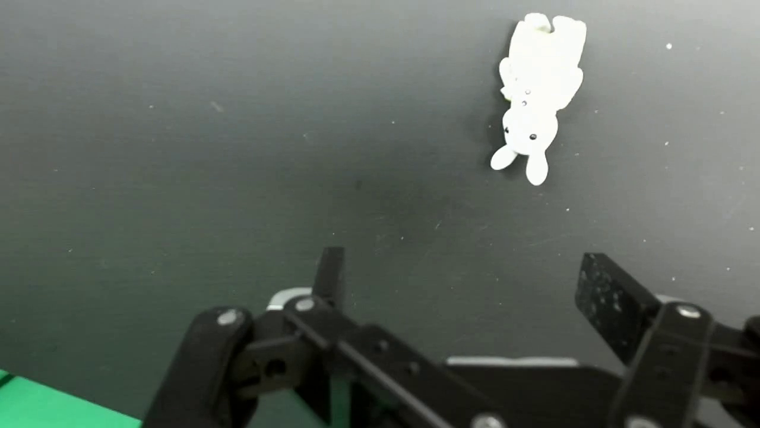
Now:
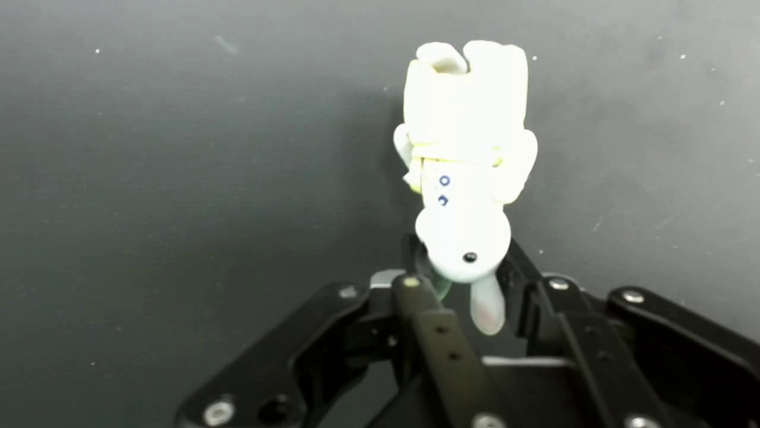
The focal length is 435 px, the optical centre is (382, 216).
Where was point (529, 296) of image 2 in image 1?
on the gripper
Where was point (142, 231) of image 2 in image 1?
[176, 203]
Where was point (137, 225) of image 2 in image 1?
[173, 200]
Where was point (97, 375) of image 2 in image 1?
[156, 278]
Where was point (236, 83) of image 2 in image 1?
[221, 127]
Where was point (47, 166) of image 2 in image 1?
[128, 165]
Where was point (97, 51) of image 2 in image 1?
[150, 106]
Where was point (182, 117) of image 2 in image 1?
[194, 143]
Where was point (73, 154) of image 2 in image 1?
[140, 159]
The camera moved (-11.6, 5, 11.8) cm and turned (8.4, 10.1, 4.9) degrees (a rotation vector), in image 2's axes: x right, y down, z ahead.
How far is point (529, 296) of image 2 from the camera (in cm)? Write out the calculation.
Match in image 1: it moves with the camera, so can't triangulate
Depth ~ 13.5 cm
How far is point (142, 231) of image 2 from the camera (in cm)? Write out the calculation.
Match in image 1: (176, 203)
Lens distortion: small
With the camera's turn undone = (176, 203) rotated by (-8.4, -10.1, -4.9) degrees = (72, 293)
Shift in x = 72 - 142 = -70 px
Pixels from centre = 72 - 382 = -310 px
Depth = (focal length * move right - pixels from centre * move ahead) / shift = (435 * (-11.6) - (-310) * 11.8) / (-70) = (-5046 - (-3658)) / (-70) = -1388 / (-70) = 19.8 cm
